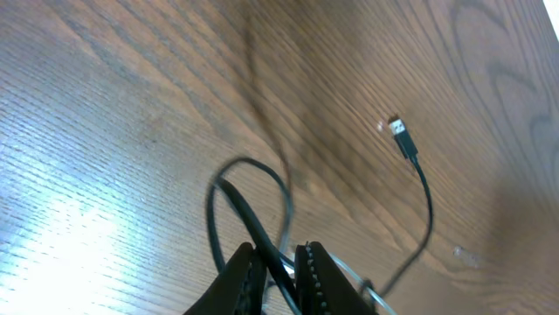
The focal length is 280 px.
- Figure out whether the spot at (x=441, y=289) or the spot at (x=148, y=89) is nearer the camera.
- The spot at (x=148, y=89)
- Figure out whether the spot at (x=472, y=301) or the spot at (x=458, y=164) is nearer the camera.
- The spot at (x=458, y=164)
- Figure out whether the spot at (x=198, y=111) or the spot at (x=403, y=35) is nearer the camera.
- The spot at (x=198, y=111)
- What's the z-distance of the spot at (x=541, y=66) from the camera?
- About 0.376 m
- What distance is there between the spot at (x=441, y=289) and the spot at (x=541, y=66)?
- About 0.341 m
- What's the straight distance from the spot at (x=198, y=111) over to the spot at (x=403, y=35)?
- About 0.208 m
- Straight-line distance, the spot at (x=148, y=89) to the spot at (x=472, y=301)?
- About 0.580 m
